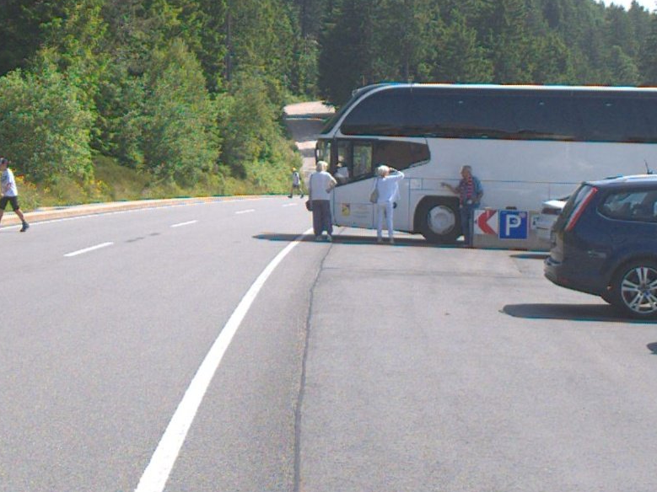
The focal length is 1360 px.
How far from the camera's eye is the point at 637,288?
15.1 m

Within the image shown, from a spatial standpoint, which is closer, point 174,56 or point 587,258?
point 587,258

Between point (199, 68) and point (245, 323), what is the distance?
6254cm

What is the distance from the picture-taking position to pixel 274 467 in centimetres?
693

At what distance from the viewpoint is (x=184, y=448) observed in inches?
290

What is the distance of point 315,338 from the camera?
1222 cm

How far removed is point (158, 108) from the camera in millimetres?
68295

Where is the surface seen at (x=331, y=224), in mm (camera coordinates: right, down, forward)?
(44, -446, 29828)

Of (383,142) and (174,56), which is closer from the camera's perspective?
(383,142)

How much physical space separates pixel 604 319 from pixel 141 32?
177 feet

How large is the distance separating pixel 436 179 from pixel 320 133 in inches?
108

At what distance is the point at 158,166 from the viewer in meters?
66.2

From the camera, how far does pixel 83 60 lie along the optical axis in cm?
5697

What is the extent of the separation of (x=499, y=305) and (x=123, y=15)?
54.7 m

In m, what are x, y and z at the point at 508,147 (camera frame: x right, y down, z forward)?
(3.91, -2.06, 30.21)

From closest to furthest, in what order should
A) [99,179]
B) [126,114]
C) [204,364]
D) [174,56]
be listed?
1. [204,364]
2. [99,179]
3. [126,114]
4. [174,56]

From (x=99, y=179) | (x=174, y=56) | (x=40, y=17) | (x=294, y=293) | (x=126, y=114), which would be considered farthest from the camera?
(x=174, y=56)

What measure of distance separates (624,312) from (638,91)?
49.5ft

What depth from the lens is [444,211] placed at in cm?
3042

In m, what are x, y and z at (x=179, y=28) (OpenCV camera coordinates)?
(-8.72, -12.15, 78.84)

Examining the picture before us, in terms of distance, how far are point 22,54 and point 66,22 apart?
264cm

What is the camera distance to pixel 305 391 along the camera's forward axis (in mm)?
9453

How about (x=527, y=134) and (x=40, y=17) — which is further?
(x=40, y=17)
